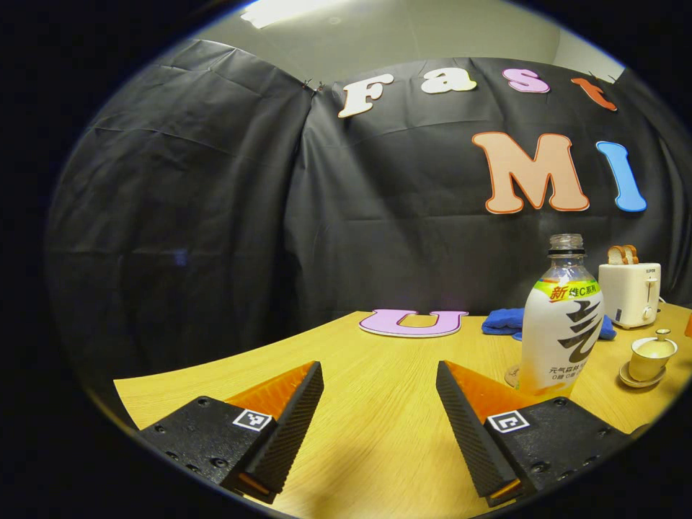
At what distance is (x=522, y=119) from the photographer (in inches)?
19.38

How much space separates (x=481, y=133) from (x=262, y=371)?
96.9 centimetres

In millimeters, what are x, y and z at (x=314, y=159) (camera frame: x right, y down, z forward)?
(-159, -511, 961)

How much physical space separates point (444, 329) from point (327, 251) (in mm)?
557

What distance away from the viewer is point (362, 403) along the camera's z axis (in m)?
0.252

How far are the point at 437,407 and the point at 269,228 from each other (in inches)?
33.30

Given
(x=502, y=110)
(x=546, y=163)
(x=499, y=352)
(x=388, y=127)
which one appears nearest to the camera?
(x=499, y=352)

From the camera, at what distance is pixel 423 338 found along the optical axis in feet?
1.645

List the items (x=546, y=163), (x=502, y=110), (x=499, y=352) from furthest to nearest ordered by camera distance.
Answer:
(x=502, y=110) → (x=546, y=163) → (x=499, y=352)

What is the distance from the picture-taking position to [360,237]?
87.7 centimetres

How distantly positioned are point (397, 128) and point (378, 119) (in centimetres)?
12.9

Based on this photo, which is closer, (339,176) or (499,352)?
(499,352)

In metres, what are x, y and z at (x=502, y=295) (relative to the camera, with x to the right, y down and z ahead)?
(0.512, 0.139, 0.631)

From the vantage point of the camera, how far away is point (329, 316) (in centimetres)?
90.3

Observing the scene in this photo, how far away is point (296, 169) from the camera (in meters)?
0.970

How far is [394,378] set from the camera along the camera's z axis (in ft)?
1.040

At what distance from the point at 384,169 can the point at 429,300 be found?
58.5 cm

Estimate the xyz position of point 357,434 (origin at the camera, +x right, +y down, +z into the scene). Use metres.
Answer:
(0.001, 0.215, 0.184)

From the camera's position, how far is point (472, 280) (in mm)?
681

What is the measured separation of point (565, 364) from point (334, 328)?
60.3cm

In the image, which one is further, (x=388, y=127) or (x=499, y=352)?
(x=388, y=127)

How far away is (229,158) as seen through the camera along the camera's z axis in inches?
27.86

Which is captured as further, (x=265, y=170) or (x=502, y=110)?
(x=265, y=170)
